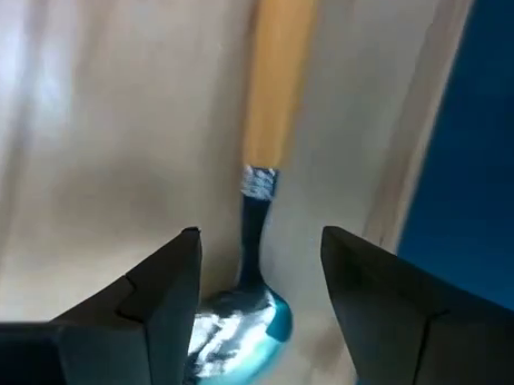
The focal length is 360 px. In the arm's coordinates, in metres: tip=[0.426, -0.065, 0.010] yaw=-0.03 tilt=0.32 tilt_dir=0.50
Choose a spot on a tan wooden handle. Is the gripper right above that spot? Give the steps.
Tan wooden handle: at (287, 3)
Going straight down, the gripper lands at: (255, 235)
Gap right in the image: about 0.008 m
Gap up in the image: about 0.071 m
Image right, in the arm's axes = (cos(yaw), sin(yaw)) = (cos(-0.03), sin(-0.03)) = (1.000, -0.030)
Image up, in the arm's axes = (-sin(yaw), cos(yaw)) = (0.030, 1.000)
Move = gap right * image right + gap up * image up = 0.008 * (1.000, -0.030) + 0.071 * (0.030, 1.000) = (0.010, 0.071) m
Target = tip + move = (0.426, -0.065) + (0.010, 0.071) = (0.436, 0.006) m
Distance to move = sqrt(0.010^2 + 0.071^2) = 0.072 m
Lined up (within 0.02 m)? 0.072 >= 0.02, so no
